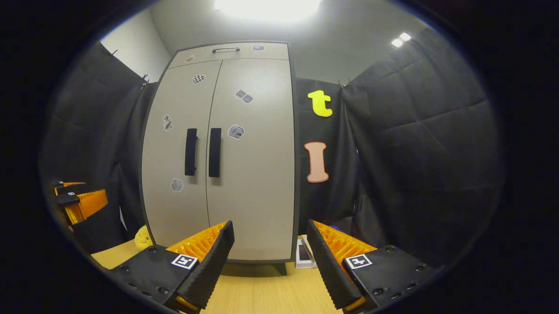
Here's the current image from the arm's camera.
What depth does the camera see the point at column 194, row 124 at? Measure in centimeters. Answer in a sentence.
The camera sees the point at column 194, row 124 at a depth of 40.7 cm.
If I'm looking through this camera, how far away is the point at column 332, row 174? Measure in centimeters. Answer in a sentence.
Along the camera's viewing axis, the point at column 332, row 174 is 109.1 cm out.
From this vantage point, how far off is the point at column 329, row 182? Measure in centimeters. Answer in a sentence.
The range from the camera to the point at column 329, row 182 is 109.5 cm.
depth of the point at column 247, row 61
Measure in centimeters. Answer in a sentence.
From where the picture was taken, the point at column 247, row 61 is about 44.1 cm away.
